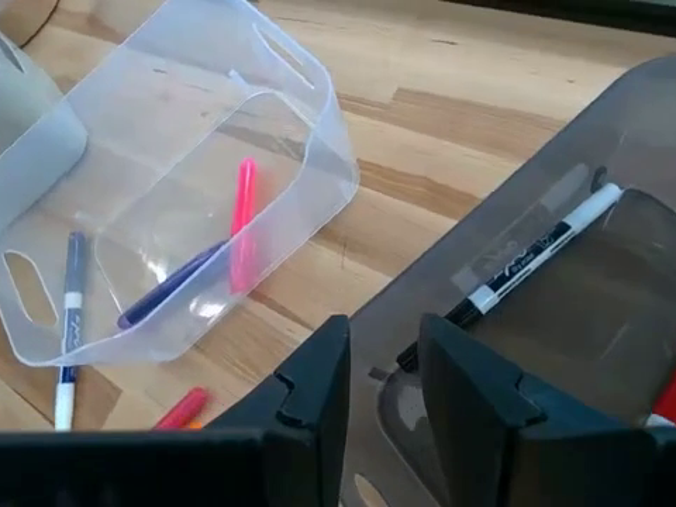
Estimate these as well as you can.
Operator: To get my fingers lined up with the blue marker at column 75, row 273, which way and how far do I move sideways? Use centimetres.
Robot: left: 19.7
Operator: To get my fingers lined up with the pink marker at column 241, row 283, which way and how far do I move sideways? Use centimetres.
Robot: left: 7.0
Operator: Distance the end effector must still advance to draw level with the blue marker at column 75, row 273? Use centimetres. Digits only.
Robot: 19.4
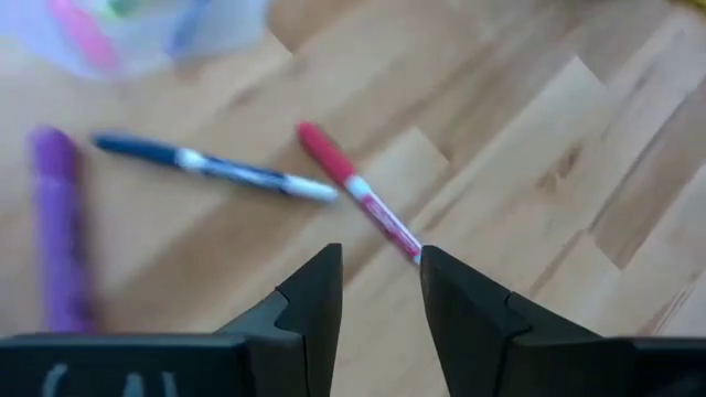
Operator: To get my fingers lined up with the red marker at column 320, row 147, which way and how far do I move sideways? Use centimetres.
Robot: left: 3.2
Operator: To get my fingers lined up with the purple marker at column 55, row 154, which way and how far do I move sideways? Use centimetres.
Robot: left: 16.8
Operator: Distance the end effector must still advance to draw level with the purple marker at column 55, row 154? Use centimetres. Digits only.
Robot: 8.6
